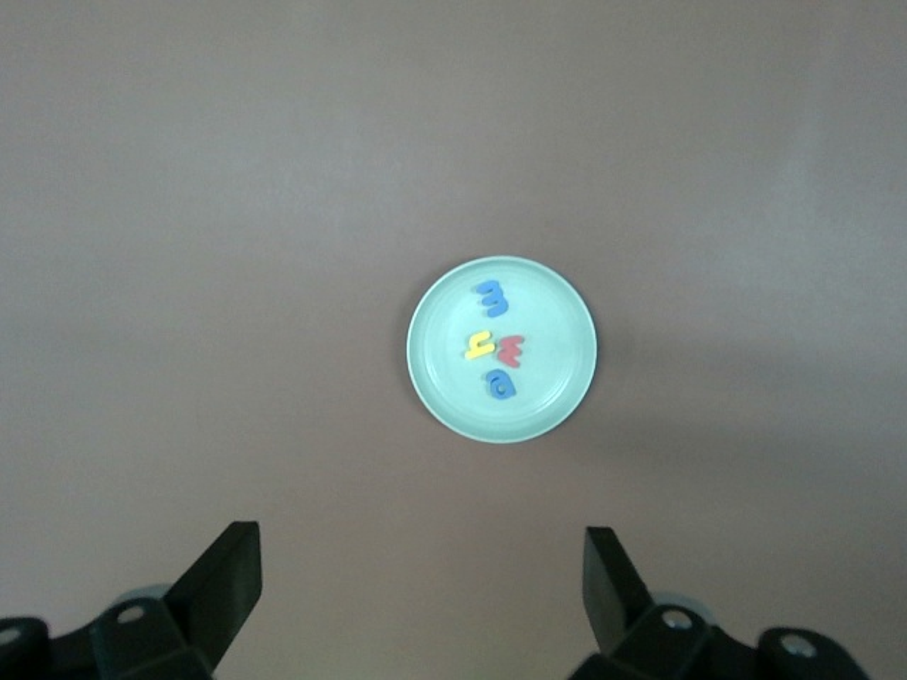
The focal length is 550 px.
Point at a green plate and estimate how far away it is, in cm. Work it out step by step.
Location: (505, 395)
Edges: (407, 349), (595, 349)
Apparent size = 595 − 407 = 188 px
Actual size ≈ 19.9 cm
Depth = focal length × actual size / apparent size = 550 × 19.9 / 188 = 58.2 cm
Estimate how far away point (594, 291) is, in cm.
59.1
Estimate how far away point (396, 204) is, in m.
0.589
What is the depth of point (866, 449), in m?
0.599
